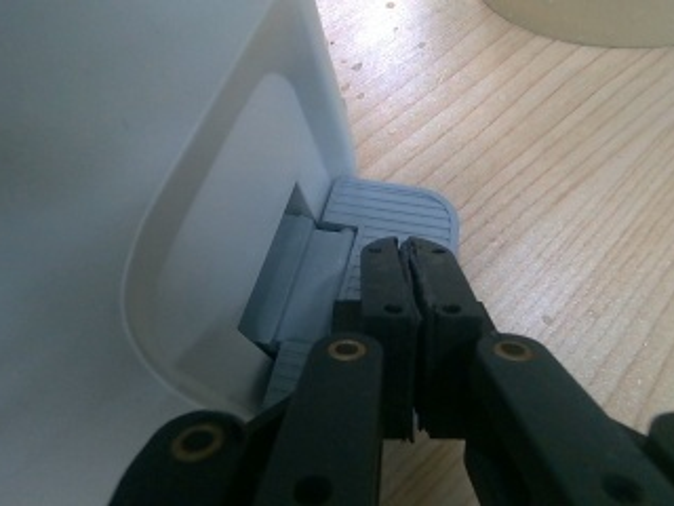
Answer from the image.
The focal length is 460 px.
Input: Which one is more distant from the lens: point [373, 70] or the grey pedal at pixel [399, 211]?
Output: Point [373, 70].
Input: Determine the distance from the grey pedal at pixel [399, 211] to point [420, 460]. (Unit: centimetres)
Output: 6.3 cm.
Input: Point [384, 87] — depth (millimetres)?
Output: 176 mm.
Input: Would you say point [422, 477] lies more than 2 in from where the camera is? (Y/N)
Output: Y.
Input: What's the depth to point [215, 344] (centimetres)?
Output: 8.5 cm.
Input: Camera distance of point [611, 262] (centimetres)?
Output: 12.1 cm.
